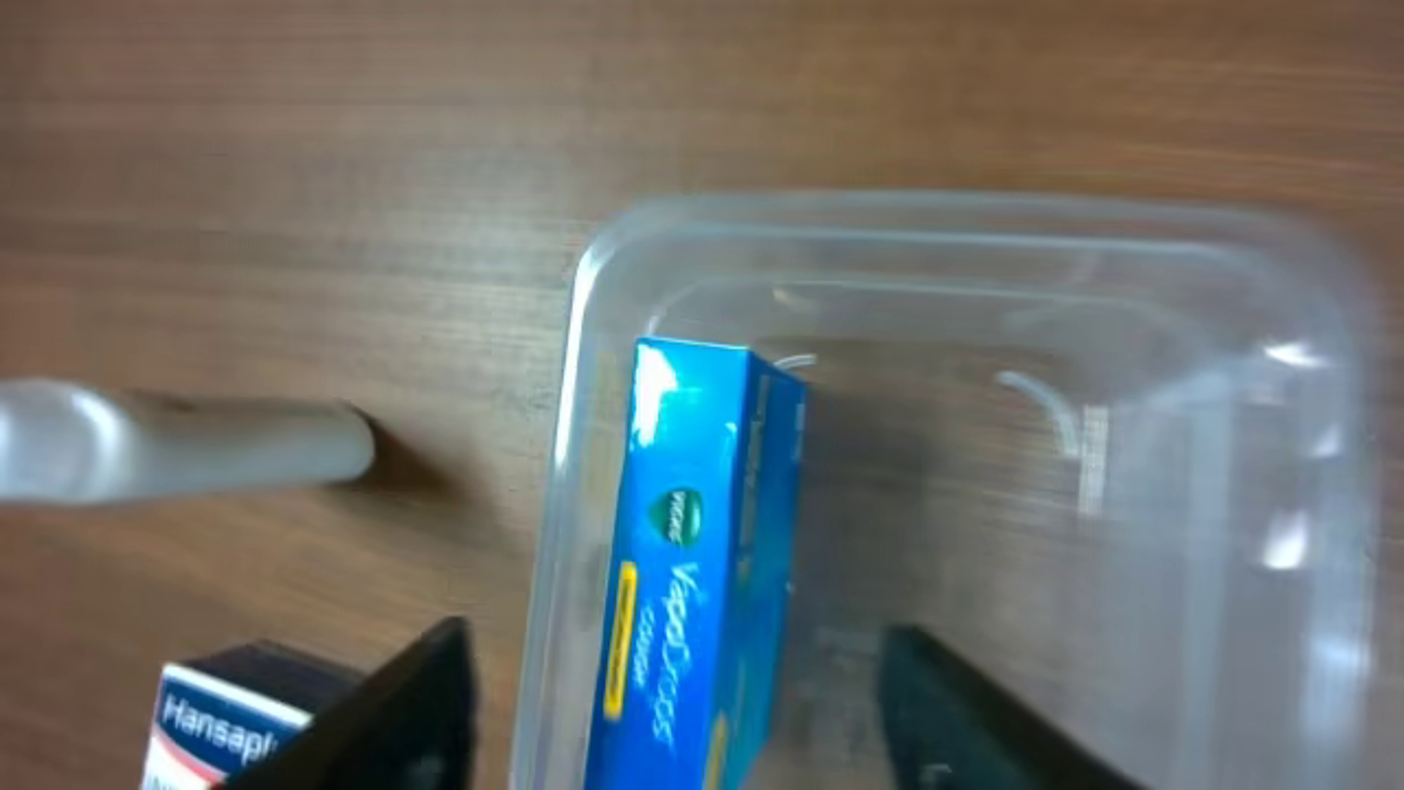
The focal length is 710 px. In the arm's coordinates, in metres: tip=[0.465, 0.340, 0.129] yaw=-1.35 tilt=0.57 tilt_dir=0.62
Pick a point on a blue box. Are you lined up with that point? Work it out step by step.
Blue box: at (705, 523)
Spot straight below the gripper: (789, 552)
Error right in the picture ≈ -0.010 m
Error up in the picture ≈ 0.012 m
Picture right, in the arm's axes = (cos(yaw), sin(yaw)) = (cos(-1.35), sin(-1.35)) = (0.219, -0.976)
Picture up, in the arm's axes = (-sin(yaw), cos(yaw)) = (0.976, 0.219)
Move = error right × picture right + error up × picture up = -0.010 × (0.219, -0.976) + 0.012 × (0.976, 0.219) = (0.010, 0.012) m
Goal = tip + move = (0.465, 0.340) + (0.010, 0.012) = (0.475, 0.352) m
Length of the move = √(0.010² + 0.012²) = 0.016 m
Lined up (within 0.02 m)? 0.016 < 0.02, so yes
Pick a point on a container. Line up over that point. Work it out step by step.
Container: at (1089, 486)
Spot straight below the gripper: (789, 552)
Error right in the picture ≈ 0.084 m
Error up in the picture ≈ 0.019 m
Picture right, in the arm's axes = (cos(yaw), sin(yaw)) = (cos(-1.35), sin(-1.35)) = (0.219, -0.976)
Picture up, in the arm's axes = (-sin(yaw), cos(yaw)) = (0.976, 0.219)
Move = error right × picture right + error up × picture up = 0.084 × (0.219, -0.976) + 0.019 × (0.976, 0.219) = (0.037, -0.078) m
Goal = tip + move = (0.465, 0.340) + (0.037, -0.078) = (0.502, 0.262) m
Length of the move = √(0.037² + (-0.078)²) = 0.086 m
Already lined up (within 0.02 m)? 0.086 ≥ 0.02, so no
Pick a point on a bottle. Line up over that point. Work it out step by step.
Bottle: at (99, 446)
Spot straight below the gripper: (789, 552)
Error right in the picture ≈ -0.164 m
Error up in the picture ≈ 0.028 m
Picture right, in the arm's axes = (cos(yaw), sin(yaw)) = (cos(-1.35), sin(-1.35)) = (0.219, -0.976)
Picture up, in the arm's axes = (-sin(yaw), cos(yaw)) = (0.976, 0.219)
Move = error right × picture right + error up × picture up = -0.164 × (0.219, -0.976) + 0.028 × (0.976, 0.219) = (-0.009, 0.166) m
Goal = tip + move = (0.465, 0.340) + (-0.009, 0.166) = (0.456, 0.506) m
Length of the move = √((-0.009)² + 0.166²) = 0.166 m
Already lined up (within 0.02 m)? 0.166 ≥ 0.02, so no
